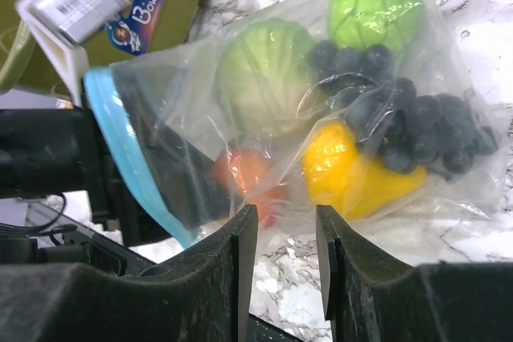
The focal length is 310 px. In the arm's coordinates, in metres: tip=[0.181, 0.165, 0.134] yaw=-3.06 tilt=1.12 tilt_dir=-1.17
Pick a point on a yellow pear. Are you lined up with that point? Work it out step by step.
Yellow pear: at (346, 174)
Going straight down, the gripper lands at: (355, 213)
Gap right in the image ≈ 0.005 m (measured parallel to the ground, though from here the point appears left of the landing spot)
Gap up in the image ≈ 0.024 m
Image right, in the arm's axes = (cos(yaw), sin(yaw)) = (cos(-3.06), sin(-3.06)) = (-0.997, -0.082)
Image up, in the arm's axes = (-sin(yaw), cos(yaw)) = (0.082, -0.997)
Move = gap right × image right + gap up × image up = 0.005 × (-0.997, -0.082) + 0.024 × (0.082, -0.997) = (-0.003, -0.024) m
New position = tip + move = (0.181, 0.165) + (-0.003, -0.024) = (0.178, 0.141) m
Length of the move = √((-0.003)² + (-0.024)²) = 0.024 m
Lined up (within 0.02 m)? 0.024 ≥ 0.02, so no
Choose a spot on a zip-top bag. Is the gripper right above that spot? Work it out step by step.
Zip-top bag: at (318, 120)
Going straight down, the gripper lands at: (355, 213)
Gap right in the image ≈ -0.009 m
Gap up in the image ≈ 0.060 m
Image right, in the arm's axes = (cos(yaw), sin(yaw)) = (cos(-3.06), sin(-3.06)) = (-0.997, -0.082)
Image up, in the arm's axes = (-sin(yaw), cos(yaw)) = (0.082, -0.997)
Move = gap right × image right + gap up × image up = -0.009 × (-0.997, -0.082) + 0.060 × (0.082, -0.997) = (0.014, -0.059) m
New position = tip + move = (0.181, 0.165) + (0.014, -0.059) = (0.195, 0.106) m
Length of the move = √(0.014² + (-0.059)²) = 0.061 m
Lined up (within 0.02 m)? 0.061 ≥ 0.02, so no
